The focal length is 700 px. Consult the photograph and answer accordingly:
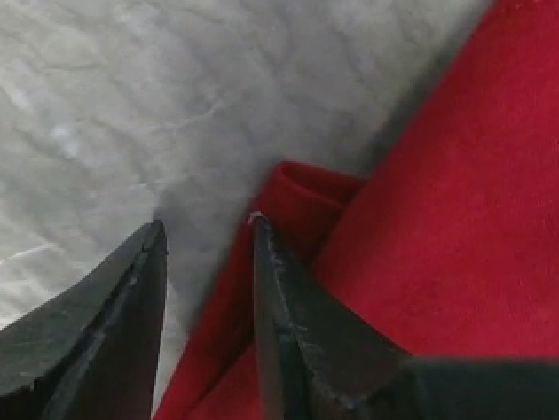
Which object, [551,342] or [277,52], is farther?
[551,342]

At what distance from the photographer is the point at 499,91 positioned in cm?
12.7

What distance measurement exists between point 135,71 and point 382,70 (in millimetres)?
47

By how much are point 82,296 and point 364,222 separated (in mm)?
62

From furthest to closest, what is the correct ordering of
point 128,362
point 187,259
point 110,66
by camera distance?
point 187,259 > point 110,66 > point 128,362

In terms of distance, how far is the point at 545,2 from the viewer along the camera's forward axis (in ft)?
0.390

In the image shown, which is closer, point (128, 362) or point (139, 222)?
point (128, 362)

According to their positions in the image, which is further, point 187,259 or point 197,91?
point 187,259

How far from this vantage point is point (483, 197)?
0.455 ft

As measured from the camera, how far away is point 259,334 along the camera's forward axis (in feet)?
0.451

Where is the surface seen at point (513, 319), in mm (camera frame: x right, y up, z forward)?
(51, -24, 157)

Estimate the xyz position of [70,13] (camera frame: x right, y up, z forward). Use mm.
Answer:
(-38, 36, 123)

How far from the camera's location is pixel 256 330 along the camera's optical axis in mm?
153

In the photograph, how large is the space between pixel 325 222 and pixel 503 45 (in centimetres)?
5.0

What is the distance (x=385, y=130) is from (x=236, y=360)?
6.4 cm

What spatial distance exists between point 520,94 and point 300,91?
4.0 centimetres

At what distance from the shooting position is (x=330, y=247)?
0.147 meters

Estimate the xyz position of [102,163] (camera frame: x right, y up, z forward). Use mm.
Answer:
(-36, 10, 141)

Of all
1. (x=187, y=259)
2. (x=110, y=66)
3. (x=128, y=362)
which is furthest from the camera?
(x=187, y=259)

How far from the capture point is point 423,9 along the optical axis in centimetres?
12.7

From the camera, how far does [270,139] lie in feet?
0.459

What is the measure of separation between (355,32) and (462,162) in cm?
3.2

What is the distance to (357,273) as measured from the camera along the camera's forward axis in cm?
14.8
